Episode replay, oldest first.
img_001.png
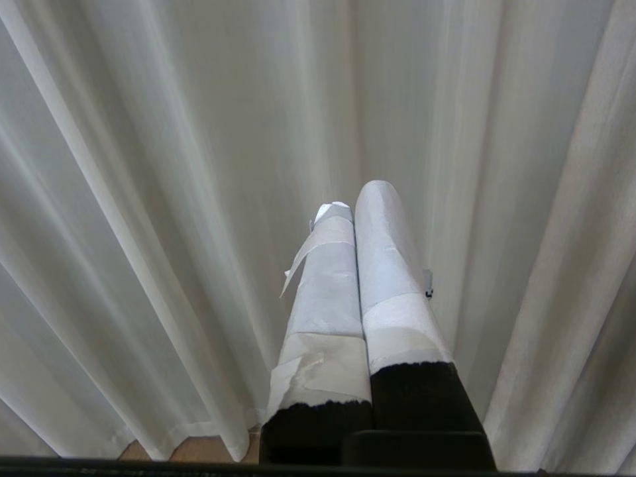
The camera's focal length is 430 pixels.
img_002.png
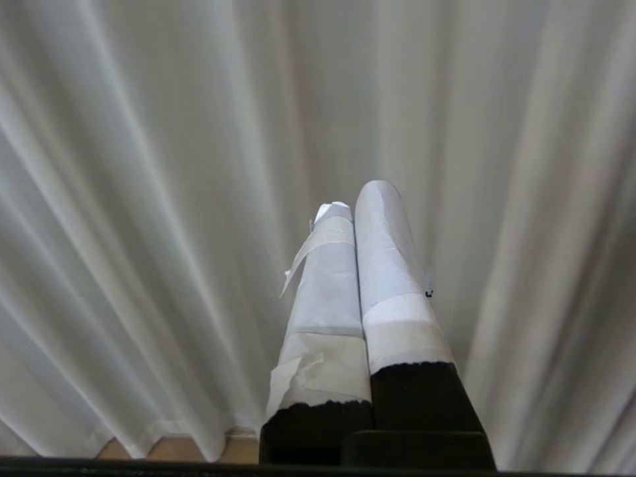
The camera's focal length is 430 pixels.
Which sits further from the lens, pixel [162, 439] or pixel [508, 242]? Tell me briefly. Probably pixel [162, 439].
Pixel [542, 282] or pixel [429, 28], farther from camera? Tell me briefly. Pixel [542, 282] is deeper.
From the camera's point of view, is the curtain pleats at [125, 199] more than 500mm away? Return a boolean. True
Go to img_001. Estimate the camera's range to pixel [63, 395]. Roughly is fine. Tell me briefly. The depth is 985mm.
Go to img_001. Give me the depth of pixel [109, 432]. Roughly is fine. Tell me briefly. About 1120mm.
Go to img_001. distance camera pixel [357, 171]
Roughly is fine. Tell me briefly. Roughly 567mm from the viewpoint.
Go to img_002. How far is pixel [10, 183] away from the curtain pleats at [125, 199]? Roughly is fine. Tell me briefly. Somewhere around 174mm.
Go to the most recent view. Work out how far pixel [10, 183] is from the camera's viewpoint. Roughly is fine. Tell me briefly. It's about 651mm away.
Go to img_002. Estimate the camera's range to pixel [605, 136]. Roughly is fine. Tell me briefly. Estimated at 395mm.
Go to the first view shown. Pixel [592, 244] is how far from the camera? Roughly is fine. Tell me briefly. 515mm from the camera.
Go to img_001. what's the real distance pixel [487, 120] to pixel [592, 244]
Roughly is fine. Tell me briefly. It comes to 199mm.
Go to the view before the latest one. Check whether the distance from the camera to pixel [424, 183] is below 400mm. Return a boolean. False
